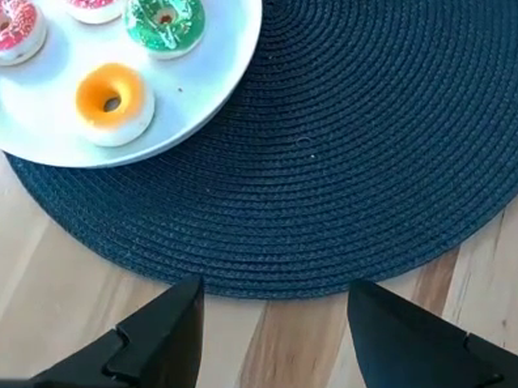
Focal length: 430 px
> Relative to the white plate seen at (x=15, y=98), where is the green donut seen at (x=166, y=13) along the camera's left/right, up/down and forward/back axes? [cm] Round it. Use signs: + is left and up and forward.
(-10, 5, -1)
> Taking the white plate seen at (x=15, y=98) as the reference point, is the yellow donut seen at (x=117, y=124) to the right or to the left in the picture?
right
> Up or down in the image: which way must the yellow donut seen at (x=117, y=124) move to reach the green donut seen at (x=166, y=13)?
up
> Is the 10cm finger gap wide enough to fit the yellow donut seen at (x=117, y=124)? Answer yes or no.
Yes.
